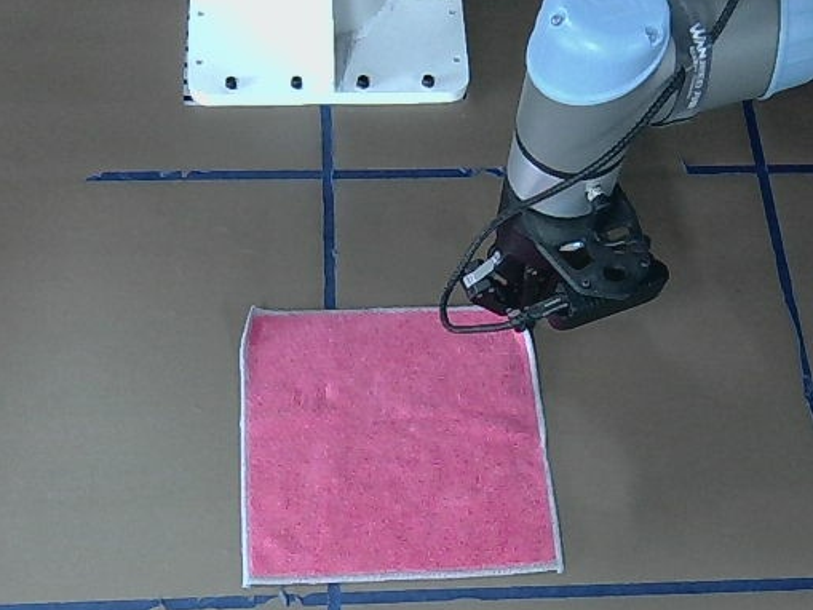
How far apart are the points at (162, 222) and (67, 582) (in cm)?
33.2
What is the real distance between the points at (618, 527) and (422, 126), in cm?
42.3
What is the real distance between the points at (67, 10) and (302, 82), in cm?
25.0
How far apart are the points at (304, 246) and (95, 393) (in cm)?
22.1
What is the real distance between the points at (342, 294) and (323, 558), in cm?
24.0
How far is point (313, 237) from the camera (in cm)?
96.5
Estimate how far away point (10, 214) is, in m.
0.965
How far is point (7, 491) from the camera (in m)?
0.856
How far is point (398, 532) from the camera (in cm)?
85.2
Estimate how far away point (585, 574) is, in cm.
85.1
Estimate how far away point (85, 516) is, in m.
0.852
